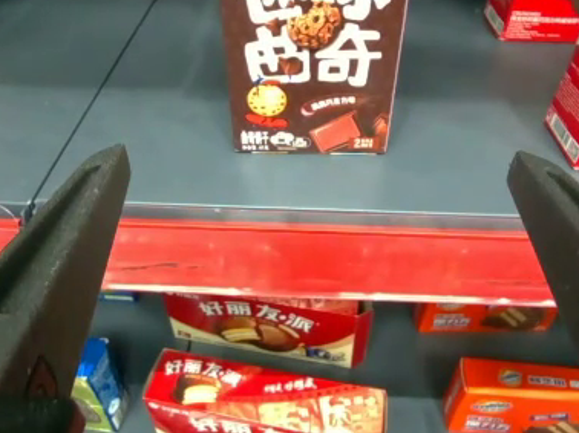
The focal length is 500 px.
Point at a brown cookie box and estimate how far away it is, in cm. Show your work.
Pixel: (313, 26)
Opposite edges: (224, 28), (402, 28)
Apparent size = 402 - 224 = 178 px
Real size ≈ 7.8 cm
Depth = focal length · real size / apparent size = 500 · 7.8 / 178 = 21.9 cm
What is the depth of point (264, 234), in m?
0.23
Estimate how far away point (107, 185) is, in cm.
10.6
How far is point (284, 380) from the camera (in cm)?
46.7
